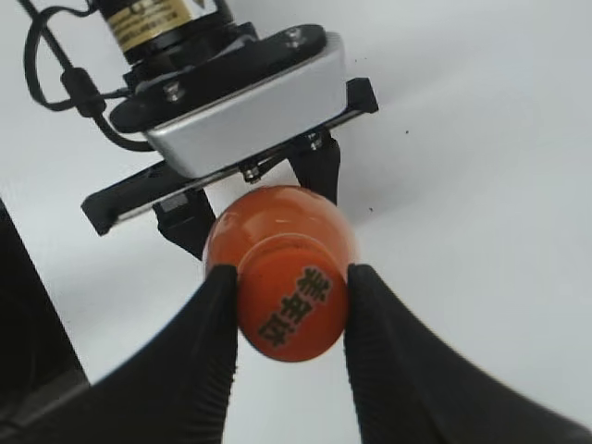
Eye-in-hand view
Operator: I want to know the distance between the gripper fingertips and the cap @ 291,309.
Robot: Around 0.4 in, I'd say.
